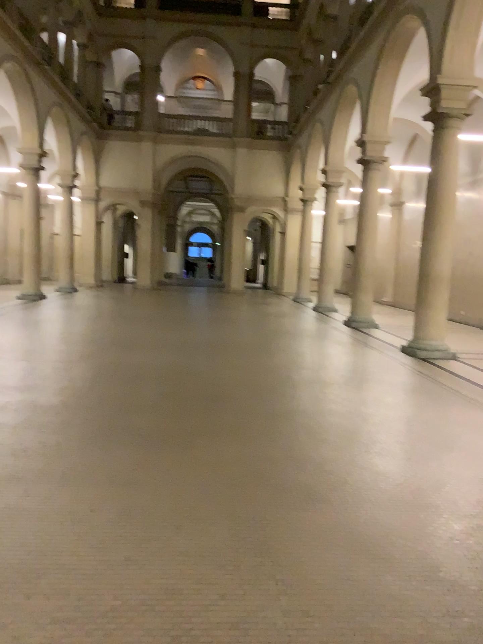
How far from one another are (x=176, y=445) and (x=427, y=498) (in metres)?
1.90

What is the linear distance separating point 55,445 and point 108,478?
758 mm

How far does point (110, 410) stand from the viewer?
499 centimetres

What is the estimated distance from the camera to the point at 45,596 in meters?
2.35

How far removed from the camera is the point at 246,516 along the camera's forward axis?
315 centimetres

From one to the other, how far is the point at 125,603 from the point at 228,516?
36.3 inches

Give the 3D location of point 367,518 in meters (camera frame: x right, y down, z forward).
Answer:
(0.76, 1.21, 3.19)

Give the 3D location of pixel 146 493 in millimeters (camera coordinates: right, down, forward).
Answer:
(-597, 1125, 3377)

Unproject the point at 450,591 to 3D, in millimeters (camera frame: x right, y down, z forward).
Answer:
(991, 1305, 2527)

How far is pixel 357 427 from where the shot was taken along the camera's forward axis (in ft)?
16.0

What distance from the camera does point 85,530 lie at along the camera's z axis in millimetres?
2898

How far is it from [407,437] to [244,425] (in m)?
1.44

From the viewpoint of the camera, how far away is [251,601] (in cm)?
238

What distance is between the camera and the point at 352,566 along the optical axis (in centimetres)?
269

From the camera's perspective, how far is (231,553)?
2740 millimetres

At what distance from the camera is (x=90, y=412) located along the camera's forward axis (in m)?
4.89
